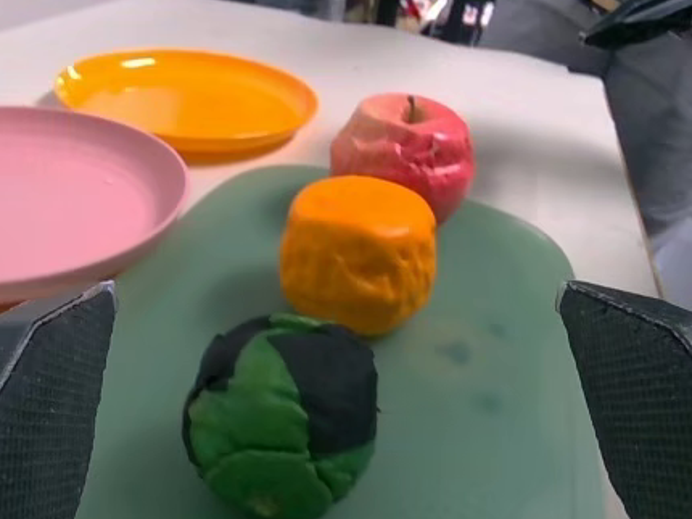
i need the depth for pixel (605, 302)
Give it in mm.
91
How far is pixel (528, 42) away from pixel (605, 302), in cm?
89.9
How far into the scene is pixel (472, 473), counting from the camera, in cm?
22.5
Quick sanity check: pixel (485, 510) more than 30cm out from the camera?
No.
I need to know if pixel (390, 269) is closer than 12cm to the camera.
No.
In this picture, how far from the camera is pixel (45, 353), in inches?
2.8
